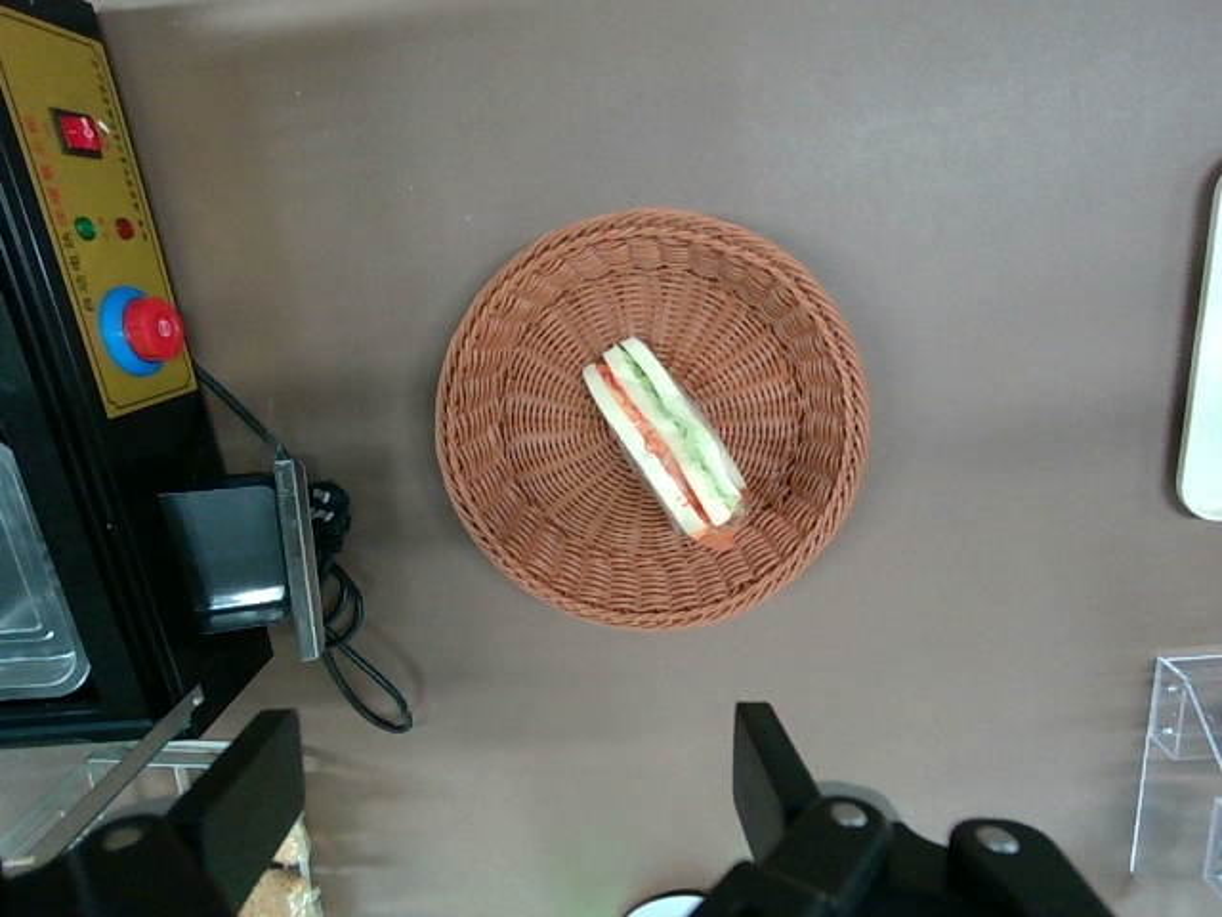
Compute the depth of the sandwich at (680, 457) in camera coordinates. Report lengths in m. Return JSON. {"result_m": 0.451}
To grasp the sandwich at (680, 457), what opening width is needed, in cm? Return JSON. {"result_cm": 5.2}
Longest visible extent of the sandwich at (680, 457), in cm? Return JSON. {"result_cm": 14.7}
